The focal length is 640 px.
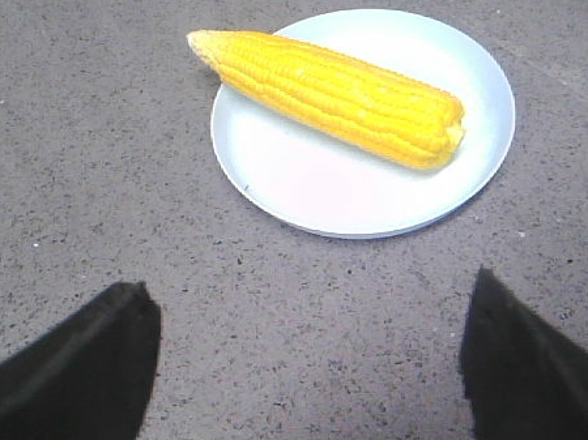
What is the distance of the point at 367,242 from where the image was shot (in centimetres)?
35.6

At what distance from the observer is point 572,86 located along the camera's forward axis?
403mm

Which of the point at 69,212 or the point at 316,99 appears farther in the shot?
the point at 69,212

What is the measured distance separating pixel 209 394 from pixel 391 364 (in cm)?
9.0

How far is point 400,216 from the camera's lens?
0.357 m

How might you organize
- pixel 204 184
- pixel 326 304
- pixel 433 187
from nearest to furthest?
pixel 326 304
pixel 433 187
pixel 204 184

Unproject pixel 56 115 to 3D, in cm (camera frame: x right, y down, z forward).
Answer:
(-16.2, -7.2, 44.2)

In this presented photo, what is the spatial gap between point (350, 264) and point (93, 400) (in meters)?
0.261

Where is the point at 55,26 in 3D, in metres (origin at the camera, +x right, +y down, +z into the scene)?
(-0.186, -0.151, 0.500)

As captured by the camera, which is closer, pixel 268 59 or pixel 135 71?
pixel 268 59

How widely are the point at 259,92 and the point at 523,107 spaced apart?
6.54 inches

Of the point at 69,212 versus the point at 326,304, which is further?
the point at 69,212

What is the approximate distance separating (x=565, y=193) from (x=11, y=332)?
313mm

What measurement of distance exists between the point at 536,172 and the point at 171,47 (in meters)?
0.271

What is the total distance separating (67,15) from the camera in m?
0.507

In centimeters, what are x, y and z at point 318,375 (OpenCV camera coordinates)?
(1.2, 7.6, 31.8)

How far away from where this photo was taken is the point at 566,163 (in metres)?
0.370

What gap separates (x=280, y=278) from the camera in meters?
0.350

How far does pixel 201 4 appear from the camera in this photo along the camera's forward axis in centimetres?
49.5

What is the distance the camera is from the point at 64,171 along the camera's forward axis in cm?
41.3

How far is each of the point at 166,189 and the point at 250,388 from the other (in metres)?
0.138

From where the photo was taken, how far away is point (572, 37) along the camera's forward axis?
42.7cm

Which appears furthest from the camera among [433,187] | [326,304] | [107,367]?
[433,187]
